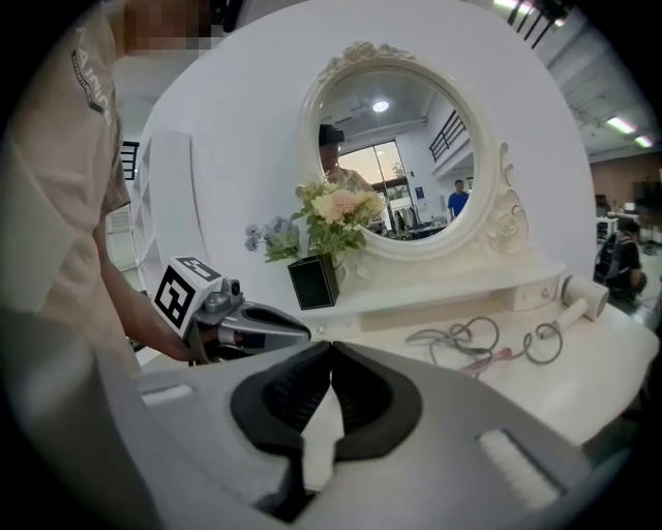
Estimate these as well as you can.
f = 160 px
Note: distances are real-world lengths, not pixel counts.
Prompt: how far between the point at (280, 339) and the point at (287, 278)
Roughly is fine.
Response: 440 millimetres.

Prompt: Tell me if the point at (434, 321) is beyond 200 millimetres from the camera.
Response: Yes.

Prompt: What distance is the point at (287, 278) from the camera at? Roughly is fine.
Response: 587 millimetres.

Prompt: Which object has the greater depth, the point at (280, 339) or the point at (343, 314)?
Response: The point at (343, 314).

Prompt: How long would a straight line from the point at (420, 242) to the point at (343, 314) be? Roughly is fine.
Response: 268 millimetres.

